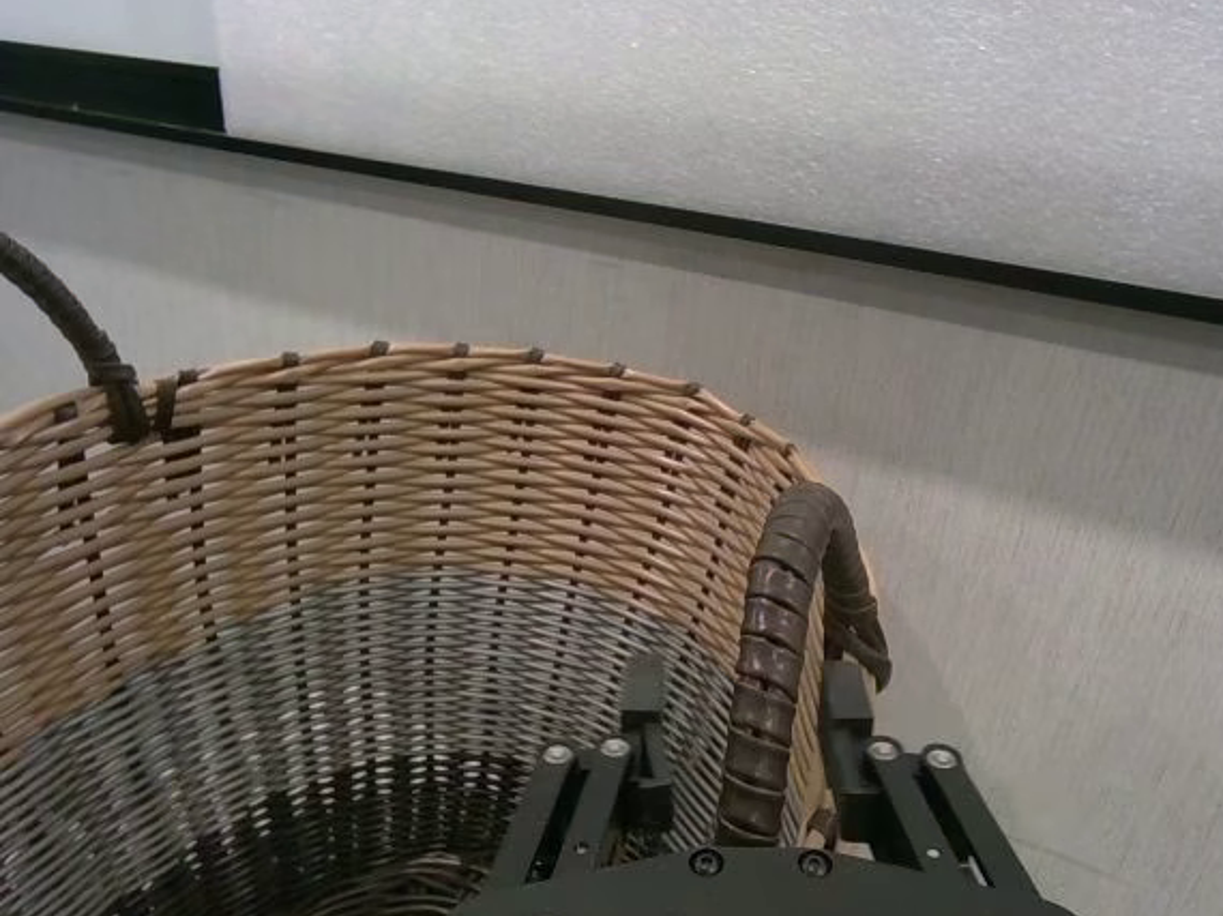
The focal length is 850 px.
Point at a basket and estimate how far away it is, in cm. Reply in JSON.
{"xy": [312, 591], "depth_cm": 40.3}
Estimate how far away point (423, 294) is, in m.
0.615
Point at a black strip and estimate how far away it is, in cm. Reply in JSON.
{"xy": [69, 80], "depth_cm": 68.7}
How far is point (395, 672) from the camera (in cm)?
44.1
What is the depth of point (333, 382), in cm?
37.8
